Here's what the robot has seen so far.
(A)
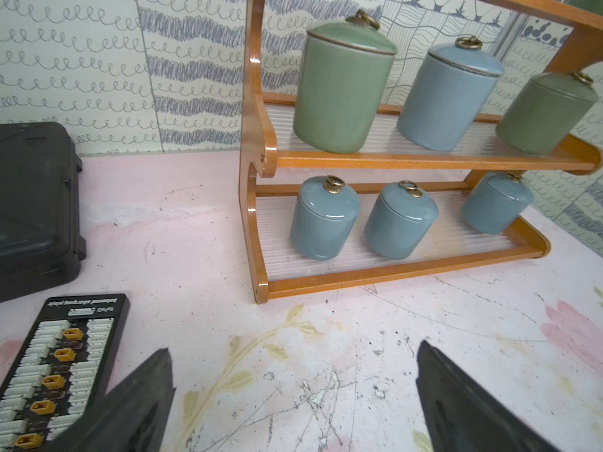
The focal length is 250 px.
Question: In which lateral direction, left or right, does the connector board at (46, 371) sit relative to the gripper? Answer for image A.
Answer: left

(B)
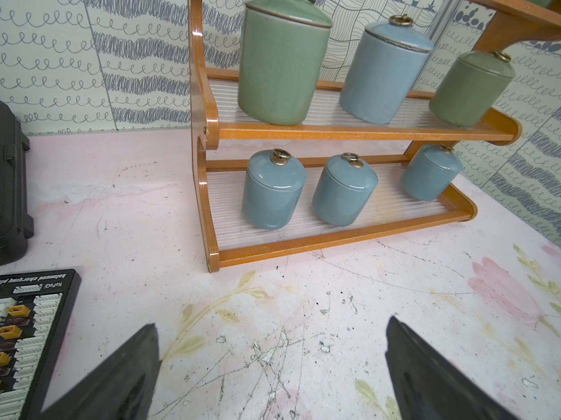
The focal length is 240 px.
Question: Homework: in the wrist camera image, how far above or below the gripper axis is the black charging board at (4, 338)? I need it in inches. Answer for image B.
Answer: 3.6 inches down

